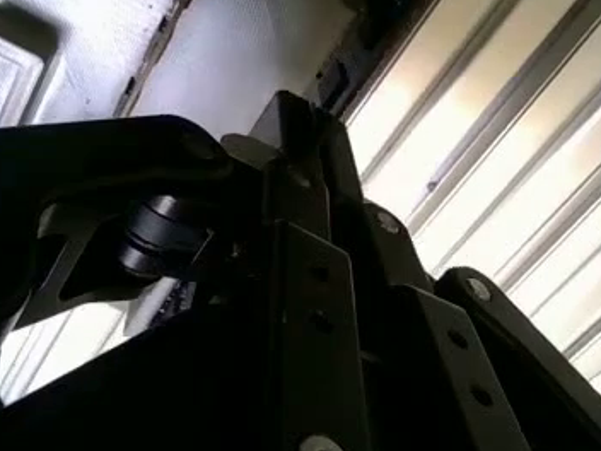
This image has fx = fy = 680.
Depth ordering question: the point at (x=376, y=190) in front of the point at (x=480, y=438) relative to the camera? Yes or no?
=> no
I'm checking: the point at (x=77, y=140) further than 6 cm from the camera? Yes or no?
=> yes
Which is the more faraway one, the point at (x=43, y=347) or the point at (x=214, y=11)?
=> point at (x=43, y=347)
